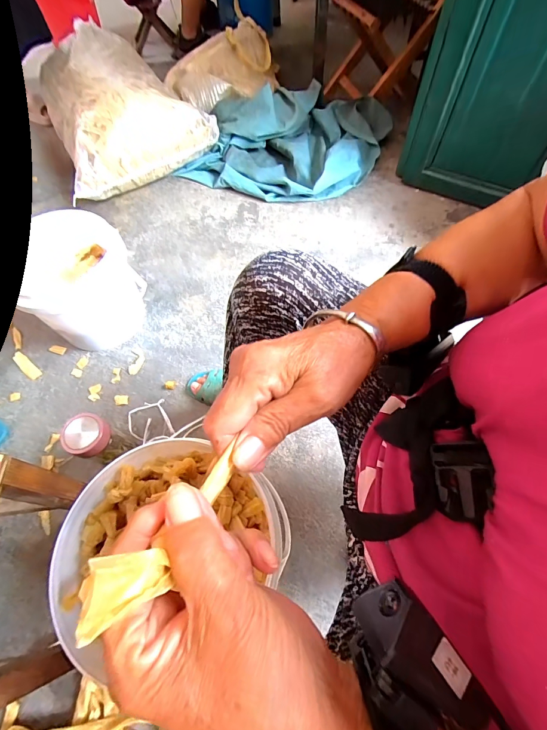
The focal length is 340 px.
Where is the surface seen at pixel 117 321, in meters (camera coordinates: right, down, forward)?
(-0.384, -0.107, 0.832)

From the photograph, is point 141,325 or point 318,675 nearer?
point 318,675

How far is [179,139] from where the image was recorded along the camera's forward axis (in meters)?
1.048

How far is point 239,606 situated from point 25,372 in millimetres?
888

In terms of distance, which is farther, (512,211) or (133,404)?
(133,404)

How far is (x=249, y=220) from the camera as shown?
3.434 feet

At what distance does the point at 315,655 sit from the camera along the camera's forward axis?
0.144m

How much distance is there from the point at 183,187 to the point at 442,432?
1.167 meters

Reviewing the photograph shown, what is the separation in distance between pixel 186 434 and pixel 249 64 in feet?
4.492

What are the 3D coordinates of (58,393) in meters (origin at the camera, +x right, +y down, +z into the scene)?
(-0.495, 0.067, 0.775)

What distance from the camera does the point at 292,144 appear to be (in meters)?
1.167

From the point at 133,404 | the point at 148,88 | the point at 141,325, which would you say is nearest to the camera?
the point at 133,404

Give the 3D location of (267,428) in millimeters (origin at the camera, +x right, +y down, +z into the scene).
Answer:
(-3, 34, 182)

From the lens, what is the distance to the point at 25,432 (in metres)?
0.732

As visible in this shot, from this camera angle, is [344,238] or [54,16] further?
[54,16]

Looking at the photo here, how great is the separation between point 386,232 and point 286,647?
1.082 meters

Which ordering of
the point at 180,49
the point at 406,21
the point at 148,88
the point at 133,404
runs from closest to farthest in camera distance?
the point at 133,404
the point at 148,88
the point at 406,21
the point at 180,49

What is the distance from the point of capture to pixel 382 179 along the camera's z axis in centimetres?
114.0

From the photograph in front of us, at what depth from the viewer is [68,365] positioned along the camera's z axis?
0.811 meters

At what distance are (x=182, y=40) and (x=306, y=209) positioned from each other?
1.094 meters

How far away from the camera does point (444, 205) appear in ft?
3.518

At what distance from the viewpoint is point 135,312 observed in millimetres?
863

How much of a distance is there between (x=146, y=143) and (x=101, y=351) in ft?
2.156
